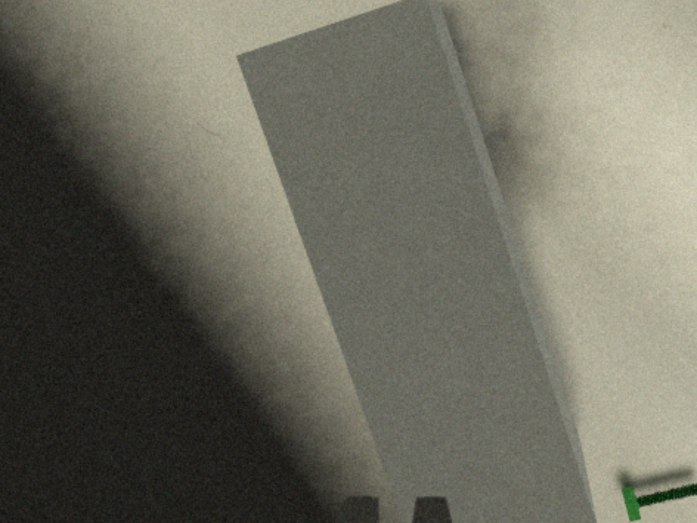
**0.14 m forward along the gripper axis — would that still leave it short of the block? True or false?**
false

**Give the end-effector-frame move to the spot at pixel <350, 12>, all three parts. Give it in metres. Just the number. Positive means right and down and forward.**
(-0.026, -0.074, 0.134)

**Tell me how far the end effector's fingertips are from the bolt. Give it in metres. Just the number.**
0.158

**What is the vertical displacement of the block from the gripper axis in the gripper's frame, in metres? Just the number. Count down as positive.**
-0.014

